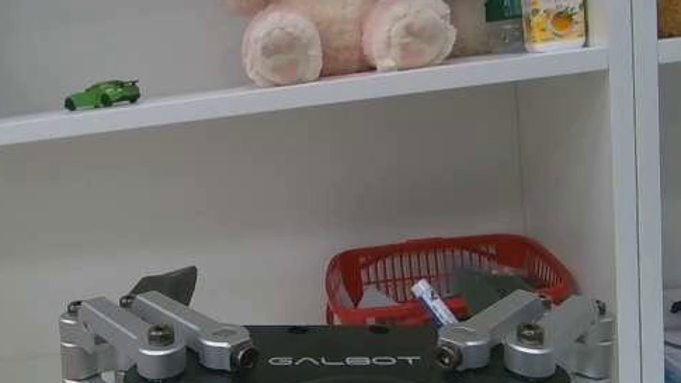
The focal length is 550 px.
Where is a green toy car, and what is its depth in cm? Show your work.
Position in the image: (103, 94)
Edge pixels: (65, 99), (139, 90)
Apparent size = √((139 − 65)² + (99 − 90)²) = 75 px
Physical size ≈ 7.7 cm
Depth = focal length × physical size / apparent size = 550 × 7.7 / 75 = 56.5 cm
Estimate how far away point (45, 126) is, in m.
0.47
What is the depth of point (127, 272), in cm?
75.1
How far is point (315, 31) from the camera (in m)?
0.47
